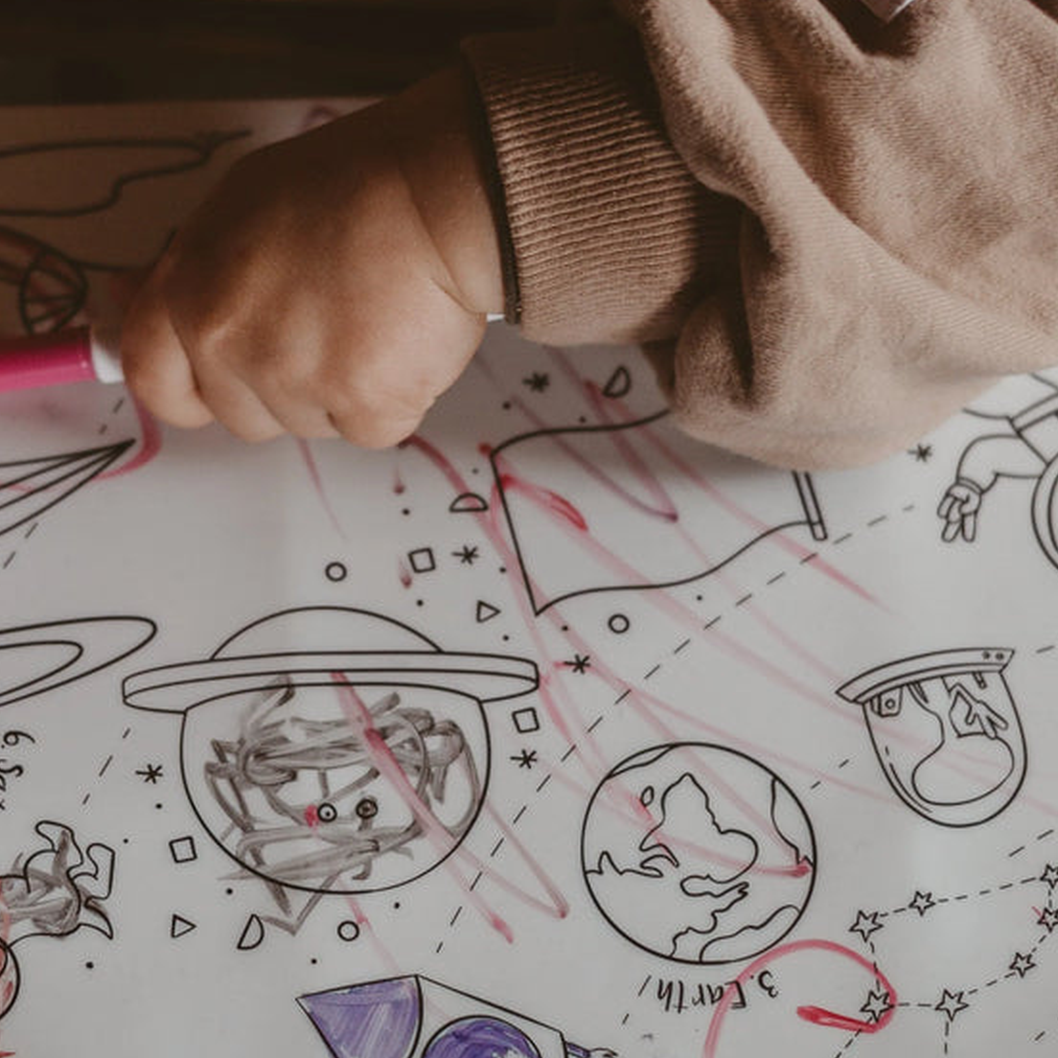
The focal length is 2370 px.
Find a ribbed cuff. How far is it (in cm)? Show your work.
Location: (591, 184)
Opposite edges: (541, 31), (633, 338)
Size in pixels = sqrt((633 - 541)^2 + (338 - 31)^2) = 320 px
Physical size: about 6.4 cm
Depth = focal length * physical size / size in pixels = 2370 * 6.4 / 320 = 47.4 cm
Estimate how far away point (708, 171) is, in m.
0.461
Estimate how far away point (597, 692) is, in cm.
48.3
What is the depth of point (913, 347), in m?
0.473
